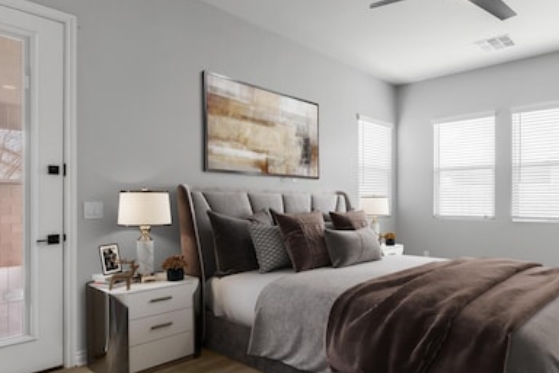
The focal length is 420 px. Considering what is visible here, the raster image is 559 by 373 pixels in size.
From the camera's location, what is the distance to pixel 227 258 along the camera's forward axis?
10.8 feet

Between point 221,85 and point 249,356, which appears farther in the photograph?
point 221,85

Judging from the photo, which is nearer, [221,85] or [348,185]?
[221,85]

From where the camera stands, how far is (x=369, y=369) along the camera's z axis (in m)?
1.94

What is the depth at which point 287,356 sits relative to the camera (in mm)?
2539

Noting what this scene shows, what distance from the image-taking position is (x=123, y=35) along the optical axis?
3377 millimetres

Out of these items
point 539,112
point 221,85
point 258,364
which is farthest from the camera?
point 539,112

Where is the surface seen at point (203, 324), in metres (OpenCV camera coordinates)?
(-0.57, 1.06, 3.29)

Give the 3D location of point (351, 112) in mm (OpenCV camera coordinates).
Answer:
(967, -962, 5492)

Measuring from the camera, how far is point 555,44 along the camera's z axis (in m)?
4.46

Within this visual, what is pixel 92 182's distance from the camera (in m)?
3.17

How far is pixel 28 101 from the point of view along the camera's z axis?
294 centimetres

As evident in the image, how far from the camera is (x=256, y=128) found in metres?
4.27

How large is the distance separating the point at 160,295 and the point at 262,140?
1.95m

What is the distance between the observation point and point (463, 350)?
5.52ft

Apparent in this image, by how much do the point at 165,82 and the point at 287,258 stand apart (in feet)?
5.77

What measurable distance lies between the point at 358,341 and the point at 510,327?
0.72 m

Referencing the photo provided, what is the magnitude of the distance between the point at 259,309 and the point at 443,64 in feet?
13.5

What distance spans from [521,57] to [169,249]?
4.60m

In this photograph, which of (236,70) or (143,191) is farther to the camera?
(236,70)

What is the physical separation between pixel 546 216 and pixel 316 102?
308 cm

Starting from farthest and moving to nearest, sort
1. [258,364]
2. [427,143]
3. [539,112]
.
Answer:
[427,143] → [539,112] → [258,364]

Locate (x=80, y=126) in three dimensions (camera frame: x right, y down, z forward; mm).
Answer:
(-1361, -414, 3120)
